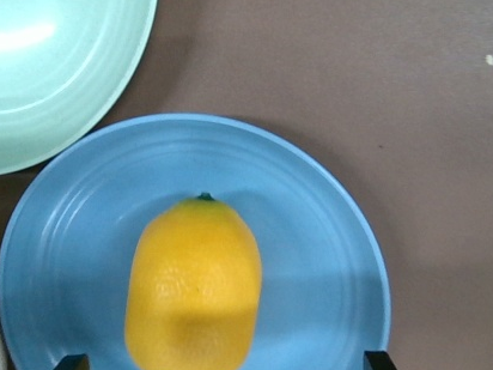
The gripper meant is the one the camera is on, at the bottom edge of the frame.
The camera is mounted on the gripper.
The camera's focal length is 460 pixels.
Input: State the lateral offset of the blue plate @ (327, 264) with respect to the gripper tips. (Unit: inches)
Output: 1.8 right
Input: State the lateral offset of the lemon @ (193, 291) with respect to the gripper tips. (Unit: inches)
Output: 0.6 left
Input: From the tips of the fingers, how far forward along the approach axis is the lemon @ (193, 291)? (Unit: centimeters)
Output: 2.6
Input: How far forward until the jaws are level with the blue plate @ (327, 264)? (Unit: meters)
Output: 0.073
